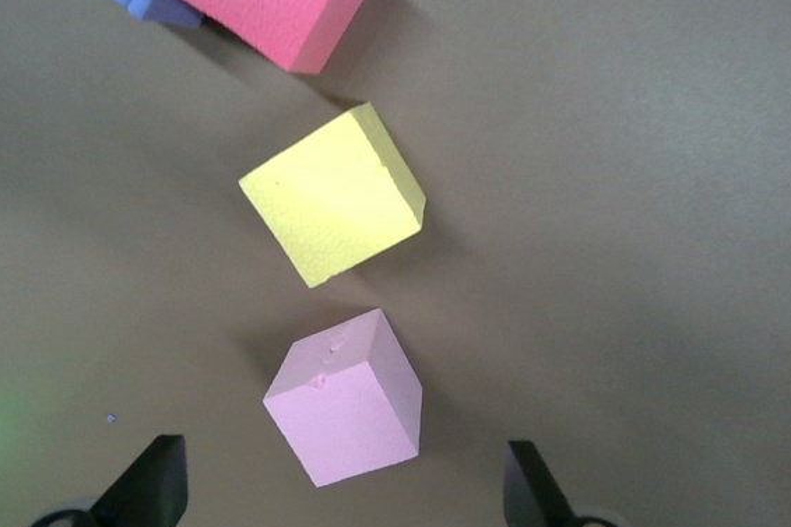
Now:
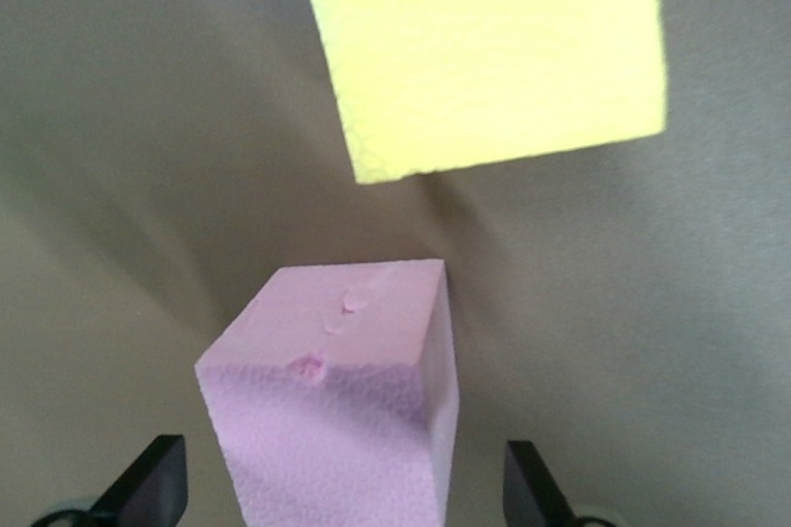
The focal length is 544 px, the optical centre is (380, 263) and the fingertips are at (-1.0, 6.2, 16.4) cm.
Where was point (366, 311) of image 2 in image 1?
[342, 347]
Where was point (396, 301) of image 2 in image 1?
[356, 337]
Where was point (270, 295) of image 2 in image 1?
[292, 356]
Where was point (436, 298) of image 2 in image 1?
[377, 327]
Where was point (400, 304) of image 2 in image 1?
[358, 337]
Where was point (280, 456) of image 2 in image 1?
[318, 436]
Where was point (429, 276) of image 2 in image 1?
[372, 318]
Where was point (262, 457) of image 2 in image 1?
[310, 440]
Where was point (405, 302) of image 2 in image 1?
[361, 335]
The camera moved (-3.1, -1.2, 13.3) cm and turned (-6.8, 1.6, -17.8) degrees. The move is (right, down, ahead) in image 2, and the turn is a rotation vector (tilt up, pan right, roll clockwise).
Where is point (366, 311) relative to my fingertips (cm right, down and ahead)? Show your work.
In image 1: (342, 347)
Lens distortion: small
With the camera's turn undone = (342, 347) rotated by (6.8, -1.6, 17.8) degrees = (314, 265)
Shift in x = 314 - 366 = -52 px
Pixels from centre = 314 - 380 = -66 px
Depth = (focal length × move right - pixels from centre × move ahead) / shift = (544 × (-3.1) - (-66) × 13.3) / (-52) = (-1686.4 - (-877.8)) / (-52) = -808.6 / (-52) = 15.6 cm
Right of the camera = (x - centre x) × depth / focal length = (366 - 380) × 15.6 / 544 = -0.4 cm
Down from the camera = (y - centre y) × depth / focal length = (311 - 263) × 15.6 / 544 = 1.4 cm
From the fingertips = (right, down, depth) - fingertips = (-0.4, 1.4, 15.6) - (-1.0, 6.2, 16.4) = (0.6, -4.8, -0.8) cm
If I closed now, would that point be between the fingertips? no
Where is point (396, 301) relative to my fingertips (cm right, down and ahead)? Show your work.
In image 1: (356, 337)
Lens distortion: small
With the camera's turn undone = (356, 337) rotated by (6.8, -1.6, 17.8) degrees = (330, 260)
Shift in x = 330 - 396 = -66 px
Pixels from centre = 330 - 380 = -50 px
Depth = (focal length × move right - pixels from centre × move ahead) / shift = (544 × (-3.1) - (-50) × 13.3) / (-66) = (-1686.4 - (-665)) / (-66) = -1021.4 / (-66) = 15.5 cm
Right of the camera = (x - centre x) × depth / focal length = (396 - 380) × 15.5 / 544 = 0.5 cm
Down from the camera = (y - centre y) × depth / focal length = (301 - 263) × 15.5 / 544 = 1.1 cm
From the fingertips = (right, down, depth) - fingertips = (0.5, 1.1, 15.5) - (-1.0, 6.2, 16.4) = (1.5, -5.1, -0.9) cm
If I closed now, would that point be between the fingertips? no
